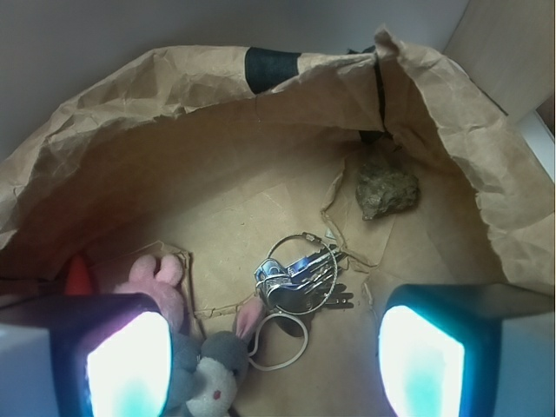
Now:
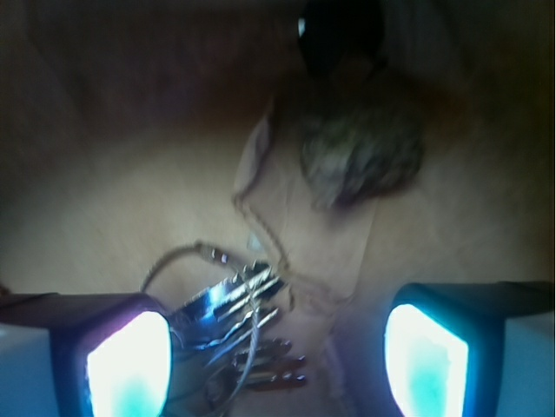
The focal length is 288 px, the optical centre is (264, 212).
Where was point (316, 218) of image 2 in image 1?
[362, 223]
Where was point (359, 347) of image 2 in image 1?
[381, 290]
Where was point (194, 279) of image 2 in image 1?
[296, 251]
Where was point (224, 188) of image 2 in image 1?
[312, 204]
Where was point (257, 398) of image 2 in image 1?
[328, 311]
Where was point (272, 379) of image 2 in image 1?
[336, 302]
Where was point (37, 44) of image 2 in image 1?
[227, 127]
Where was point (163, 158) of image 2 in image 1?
[279, 186]
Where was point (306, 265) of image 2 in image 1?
[355, 247]
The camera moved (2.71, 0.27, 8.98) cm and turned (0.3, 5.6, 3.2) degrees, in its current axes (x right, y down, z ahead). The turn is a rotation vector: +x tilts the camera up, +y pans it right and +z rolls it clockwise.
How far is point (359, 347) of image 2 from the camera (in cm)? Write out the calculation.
In image 1: (381, 290)
Lens distortion: small
Corrected for the turn = (381, 290) rotated by (-0.3, -5.6, -3.2) degrees = (354, 283)
Disparity in y = 283 - 347 = -64 px
Pixels from centre = 283 - 212 = 71 px
Depth = (focal length * move down - pixels from centre * move ahead) / disparity = (288 * 0.27 - 71 * 8.98) / (-64) = (77.76 - 637.58) / (-64) = -559.82 / (-64) = 8.7 cm
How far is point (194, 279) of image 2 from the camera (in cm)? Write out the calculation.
In image 1: (296, 251)
Lens distortion: small
Corrected for the turn = (296, 251) rotated by (-0.3, -5.6, -3.2) degrees = (270, 251)
Disparity in x = 270 - 194 = 76 px
Pixels from centre = 270 - 264 = 6 px
Depth = (focal length * move right - pixels from centre * move ahead) / disparity = (288 * 2.71 - 6 * 8.98) / 76 = (780.48 - 53.88) / 76 = 726.6 / 76 = 9.6 cm
